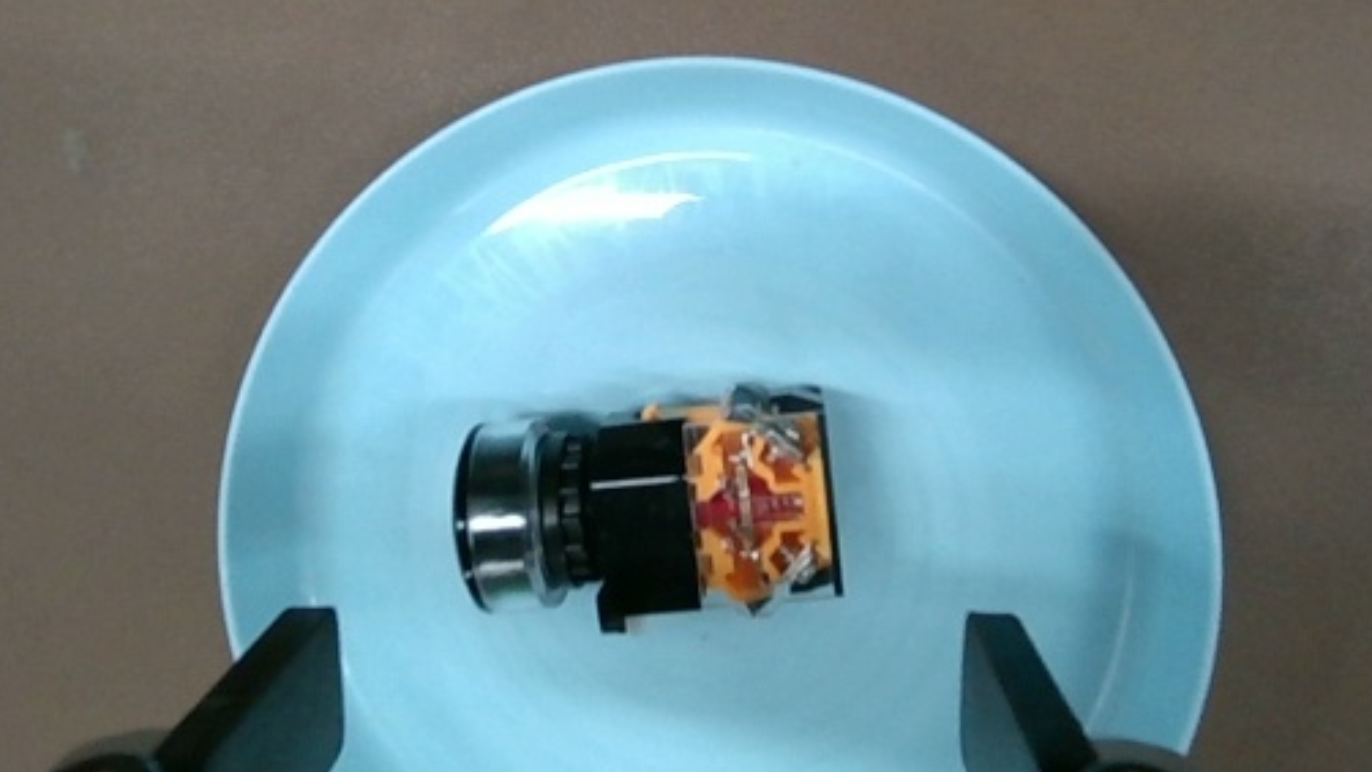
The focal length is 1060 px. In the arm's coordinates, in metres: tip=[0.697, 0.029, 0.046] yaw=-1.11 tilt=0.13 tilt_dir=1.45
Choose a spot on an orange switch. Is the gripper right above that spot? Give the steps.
Orange switch: at (655, 519)
Where the gripper would land: (670, 627)
Offset right in the picture ≈ -0.003 m
Offset up in the picture ≈ 0.019 m
Picture right, in the arm's axes = (cos(yaw), sin(yaw)) = (cos(-1.11), sin(-1.11)) = (0.445, -0.896)
Picture up, in the arm's axes = (-sin(yaw), cos(yaw)) = (0.896, 0.445)
Move = offset right × picture right + offset up × picture up = -0.003 × (0.445, -0.896) + 0.019 × (0.896, 0.445) = (0.016, 0.011) m
New position = tip + move = (0.697, 0.029) + (0.016, 0.011) = (0.713, 0.040) m
Distance to move = √(0.016² + 0.011²) = 0.019 m
Lined up (within 0.02 m)? 0.019 < 0.02, so yes
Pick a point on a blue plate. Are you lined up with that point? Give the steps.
Blue plate: at (1065, 342)
Where the gripper would land: (670, 627)
Offset right in the picture ≈ 0.071 m
Offset up in the picture ≈ 0.047 m
Picture right, in the arm's axes = (cos(yaw), sin(yaw)) = (cos(-1.11), sin(-1.11)) = (0.445, -0.896)
Picture up, in the arm's axes = (-sin(yaw), cos(yaw)) = (0.896, 0.445)
Move = offset right × picture right + offset up × picture up = 0.071 × (0.445, -0.896) + 0.047 × (0.896, 0.445) = (0.074, -0.043) m
New position = tip + move = (0.697, 0.029) + (0.074, -0.043) = (0.771, -0.014) m
Distance to move = √(0.074² + (-0.043)²) = 0.086 m
Lined up (within 0.02 m)? 0.086 ≥ 0.02, so no
